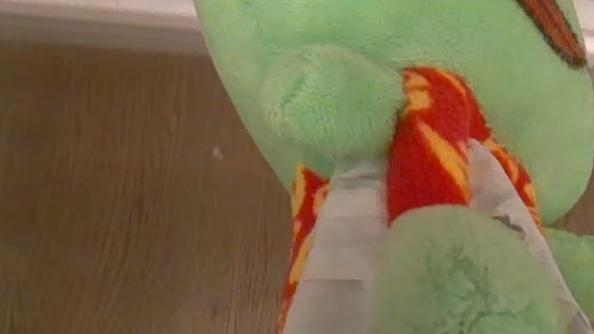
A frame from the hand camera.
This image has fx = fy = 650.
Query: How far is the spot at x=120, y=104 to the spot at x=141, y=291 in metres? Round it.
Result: 0.20 metres.
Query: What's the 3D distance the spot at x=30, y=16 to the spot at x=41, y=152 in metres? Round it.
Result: 0.14 metres.
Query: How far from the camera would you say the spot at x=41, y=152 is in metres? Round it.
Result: 0.69 metres.
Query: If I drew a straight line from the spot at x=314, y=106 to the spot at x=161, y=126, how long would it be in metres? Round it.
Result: 0.60 metres.
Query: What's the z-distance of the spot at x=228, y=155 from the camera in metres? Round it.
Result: 0.68 metres.
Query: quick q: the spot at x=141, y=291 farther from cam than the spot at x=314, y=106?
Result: Yes.
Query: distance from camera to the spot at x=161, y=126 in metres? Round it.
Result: 0.69 metres.
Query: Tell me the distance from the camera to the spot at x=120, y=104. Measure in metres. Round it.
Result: 0.70 metres.
